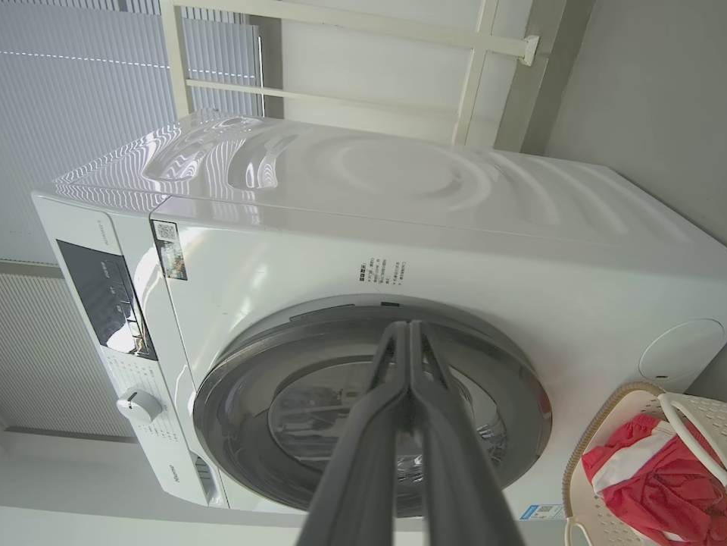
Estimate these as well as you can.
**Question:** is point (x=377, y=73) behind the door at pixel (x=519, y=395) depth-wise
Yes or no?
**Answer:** yes

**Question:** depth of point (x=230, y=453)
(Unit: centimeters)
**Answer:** around 51.8 cm

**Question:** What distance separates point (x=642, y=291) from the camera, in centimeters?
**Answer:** around 38.9 cm

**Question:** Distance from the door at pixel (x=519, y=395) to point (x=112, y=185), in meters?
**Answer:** around 0.529 m

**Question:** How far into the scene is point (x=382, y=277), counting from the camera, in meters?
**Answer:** around 0.399 m

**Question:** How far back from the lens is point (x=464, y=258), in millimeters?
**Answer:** around 381 mm

